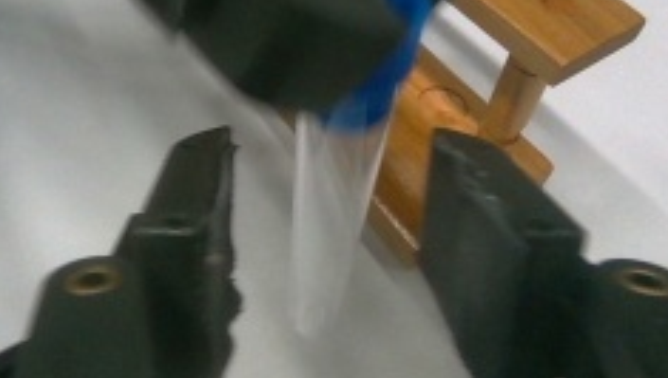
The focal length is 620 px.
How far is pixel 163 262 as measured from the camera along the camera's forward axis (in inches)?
2.87

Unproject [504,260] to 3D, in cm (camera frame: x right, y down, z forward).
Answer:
(2.0, 0.8, 7.8)

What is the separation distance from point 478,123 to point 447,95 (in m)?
0.027

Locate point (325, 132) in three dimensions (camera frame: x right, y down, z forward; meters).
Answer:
(-0.001, -0.008, 0.088)

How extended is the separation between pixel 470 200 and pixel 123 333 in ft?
0.160

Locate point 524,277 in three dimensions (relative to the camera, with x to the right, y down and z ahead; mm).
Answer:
(22, 10, 76)

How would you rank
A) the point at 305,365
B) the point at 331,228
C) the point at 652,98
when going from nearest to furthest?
1. the point at 331,228
2. the point at 305,365
3. the point at 652,98

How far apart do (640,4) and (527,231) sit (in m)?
0.293

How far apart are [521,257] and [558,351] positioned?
15 mm

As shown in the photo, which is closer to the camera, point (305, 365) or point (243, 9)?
point (243, 9)

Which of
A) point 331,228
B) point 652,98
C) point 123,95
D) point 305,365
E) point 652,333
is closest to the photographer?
point 652,333

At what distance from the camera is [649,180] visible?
0.258 m

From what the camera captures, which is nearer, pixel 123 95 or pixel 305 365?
pixel 305 365

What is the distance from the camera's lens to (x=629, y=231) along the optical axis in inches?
9.58

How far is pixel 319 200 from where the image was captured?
0.105 metres

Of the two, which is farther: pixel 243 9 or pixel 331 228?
pixel 331 228

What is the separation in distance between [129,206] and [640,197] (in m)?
0.197

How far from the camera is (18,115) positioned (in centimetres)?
24.6

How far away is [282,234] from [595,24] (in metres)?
0.122

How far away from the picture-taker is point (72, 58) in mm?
267

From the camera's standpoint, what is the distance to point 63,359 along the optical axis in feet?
0.186

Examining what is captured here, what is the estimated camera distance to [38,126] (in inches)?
9.62

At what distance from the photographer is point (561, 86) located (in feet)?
0.926
